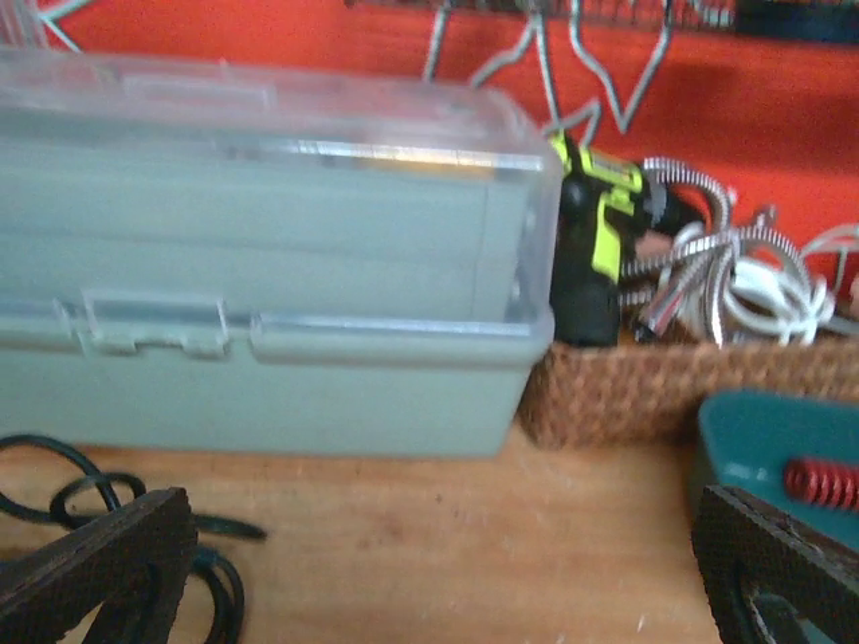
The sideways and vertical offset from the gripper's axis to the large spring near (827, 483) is 24.7 centimeters to the right and 16.2 centimeters down.
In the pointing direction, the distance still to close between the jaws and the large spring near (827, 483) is 18.8 centimeters.
